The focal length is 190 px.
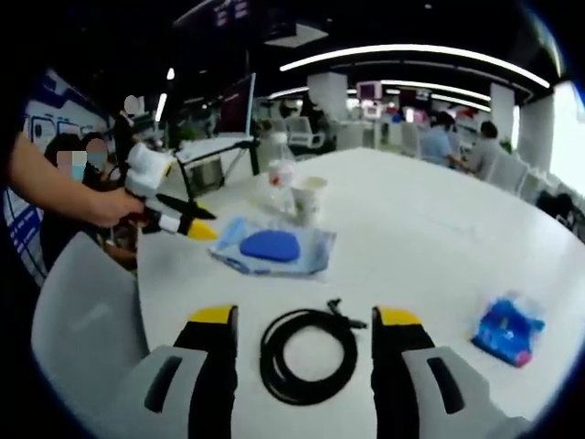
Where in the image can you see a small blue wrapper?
(507, 330)

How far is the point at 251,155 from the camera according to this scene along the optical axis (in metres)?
0.813

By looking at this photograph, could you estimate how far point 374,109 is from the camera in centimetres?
288.3

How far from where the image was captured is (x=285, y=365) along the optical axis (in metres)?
0.160

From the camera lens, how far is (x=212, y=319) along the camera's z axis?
0.267 ft

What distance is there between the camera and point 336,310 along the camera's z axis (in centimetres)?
21.1

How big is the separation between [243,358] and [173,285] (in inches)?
7.17

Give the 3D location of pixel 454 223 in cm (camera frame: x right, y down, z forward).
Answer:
(36.3, 0.2, 35.2)

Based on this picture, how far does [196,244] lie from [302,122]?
3.075m

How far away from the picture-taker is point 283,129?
3.351 m

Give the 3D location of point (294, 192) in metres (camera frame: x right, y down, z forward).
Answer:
(-0.012, -0.057, 0.364)

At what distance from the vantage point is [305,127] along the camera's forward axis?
114.30 inches

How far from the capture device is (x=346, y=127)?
10.752ft

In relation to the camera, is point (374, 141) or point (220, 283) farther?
point (374, 141)

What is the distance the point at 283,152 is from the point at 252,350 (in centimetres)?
36.4

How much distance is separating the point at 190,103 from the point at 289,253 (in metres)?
5.620

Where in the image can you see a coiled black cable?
[307,356]

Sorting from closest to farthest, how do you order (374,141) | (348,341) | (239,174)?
(348,341), (239,174), (374,141)

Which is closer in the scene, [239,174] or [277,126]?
[239,174]
